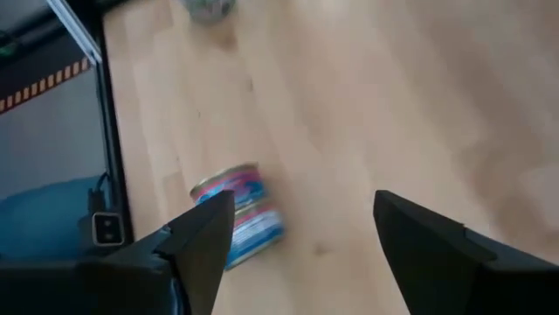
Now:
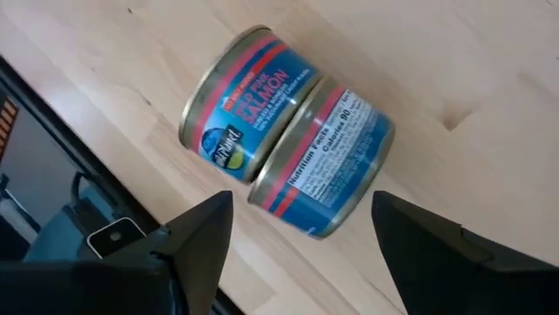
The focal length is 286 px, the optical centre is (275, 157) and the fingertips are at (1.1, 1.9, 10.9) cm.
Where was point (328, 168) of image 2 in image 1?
[246, 235]
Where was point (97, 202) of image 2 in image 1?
[106, 196]
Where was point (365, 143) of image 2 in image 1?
[267, 232]
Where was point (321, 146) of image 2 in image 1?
[248, 224]
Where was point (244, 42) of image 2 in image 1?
[243, 168]
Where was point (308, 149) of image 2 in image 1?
[243, 222]
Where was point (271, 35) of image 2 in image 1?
[256, 170]
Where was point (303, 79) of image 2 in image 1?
[258, 194]
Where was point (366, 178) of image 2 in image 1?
[259, 248]
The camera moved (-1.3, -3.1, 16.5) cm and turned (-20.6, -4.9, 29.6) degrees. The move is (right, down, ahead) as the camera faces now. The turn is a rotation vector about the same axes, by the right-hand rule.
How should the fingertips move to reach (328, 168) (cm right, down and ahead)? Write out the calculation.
Same point in image 1: (246, 235)
Lens distortion: small
With the camera's turn undone = (246, 235) rotated by (20.6, 4.9, -29.6) degrees = (285, 132)
Disparity in x = 285 - 328 = -43 px
Pixels from centre = 285 - 275 = 10 px
Depth = (focal length · move right - pixels from centre · move ahead) / disparity = (286 · (-1.3) - 10 · 16.5) / (-43) = (-371.8 - 165) / (-43) = -536.8 / (-43) = 12.5 cm
Right of the camera = (x - centre x) · depth / focal length = (328 - 275) · 12.5 / 286 = 2.3 cm
Down from the camera = (y - centre y) · depth / focal length = (168 - 157) · 12.5 / 286 = 0.5 cm
Offset = (right, down, depth) - fingertips = (2.3, 0.5, 12.5) - (1.1, 1.9, 10.9) = (1.2, -1.4, 1.6) cm
Between the fingers? no
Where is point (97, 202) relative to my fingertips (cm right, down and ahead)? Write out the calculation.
Same point in image 1: (106, 196)
Lens distortion: small
With the camera's turn undone = (106, 196) rotated by (20.6, 4.9, -29.6) degrees = (154, 165)
Disparity in x = 154 - 97 = 57 px
Pixels from centre = 154 - 275 = -121 px
Depth = (focal length · move right - pixels from centre · move ahead) / disparity = (286 · (-1.3) - (-121) · 16.5) / 57 = (-371.8 - (-1996.5)) / 57 = 1624.7 / 57 = 28.5 cm
Right of the camera ≈ -17.9 cm
Down from the camera ≈ 4.5 cm
Offset = (right, down, depth) - fingertips = (-17.9, 4.5, 28.5) - (1.1, 1.9, 10.9) = (-19.0, 2.6, 17.6) cm
Between the fingers? no
